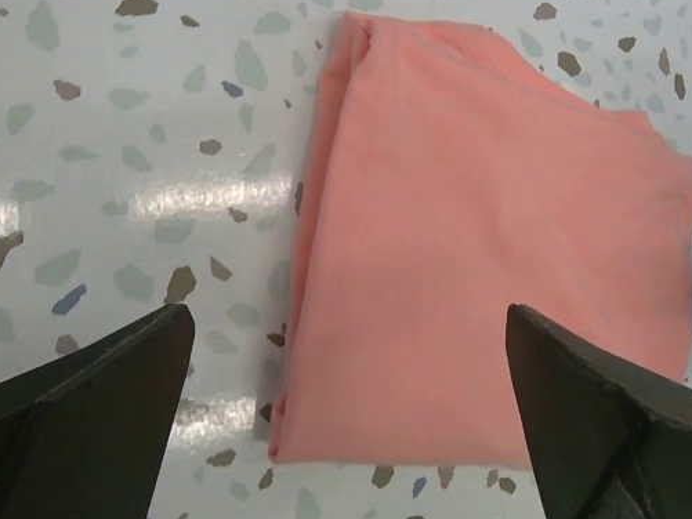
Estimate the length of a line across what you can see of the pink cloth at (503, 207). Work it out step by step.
Actual size ~ 23.8 cm
Edges: (470, 463), (523, 59)
Size in the image = sqrt((523 - 470)**2 + (463 - 59)**2) = 407 px
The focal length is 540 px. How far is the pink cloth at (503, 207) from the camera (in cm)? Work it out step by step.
Distance = focal length * actual size / size in the image = 540 * 23.8 / 407 = 31.6 cm
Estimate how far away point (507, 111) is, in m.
0.301
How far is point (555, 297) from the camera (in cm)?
31.0
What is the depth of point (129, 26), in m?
0.249
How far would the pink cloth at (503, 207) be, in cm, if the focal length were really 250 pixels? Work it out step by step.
Distance = focal length * actual size / size in the image = 250 * 23.8 / 407 = 14.6 cm
